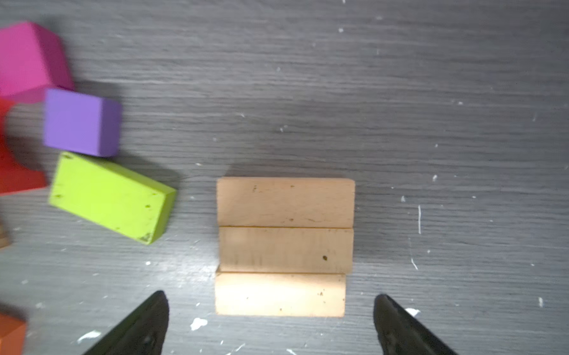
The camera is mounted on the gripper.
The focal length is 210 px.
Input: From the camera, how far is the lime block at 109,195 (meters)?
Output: It's roughly 0.112 meters from the lens.
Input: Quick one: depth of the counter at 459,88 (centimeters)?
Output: Close to 12.9 centimeters.
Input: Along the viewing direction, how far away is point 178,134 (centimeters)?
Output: About 12.5 centimeters.
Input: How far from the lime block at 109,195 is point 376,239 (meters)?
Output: roughly 0.156 meters
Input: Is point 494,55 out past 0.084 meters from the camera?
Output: Yes.
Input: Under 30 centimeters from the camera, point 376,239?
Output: Yes.
